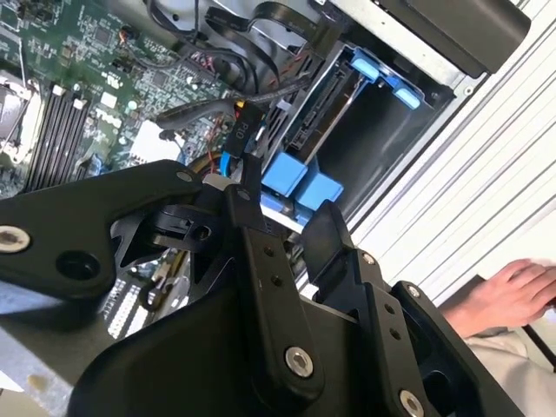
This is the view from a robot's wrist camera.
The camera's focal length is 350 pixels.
> Judging from the image, how far is the ribbed counter @ (486,165) from the spot at (248,241)?
381 mm
> quick q: the spot at (235,326) farther from cam than the ribbed counter @ (486,165)? Yes or no?
no
> Checking: how far is the spot at (479,276) from my camera right now?
611 mm
> Please report the distance between the lens and the spot at (141,317).
433 mm
> How far is the spot at (479,276) from the spot at (141,317)?
564 mm
> What's the front-to-back distance from the spot at (248,241) to the spot at (517,178), relative to the camera?
296 mm
